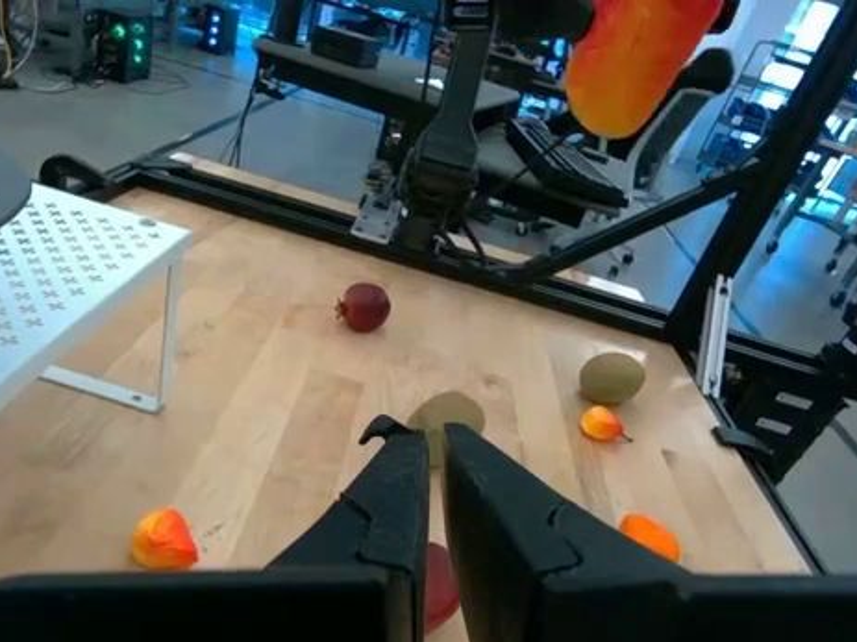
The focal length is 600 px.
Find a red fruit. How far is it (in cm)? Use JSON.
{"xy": [363, 306], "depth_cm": 58.1}
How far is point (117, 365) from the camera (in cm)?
45.6
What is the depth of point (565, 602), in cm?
5.3
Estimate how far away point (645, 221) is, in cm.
70.6
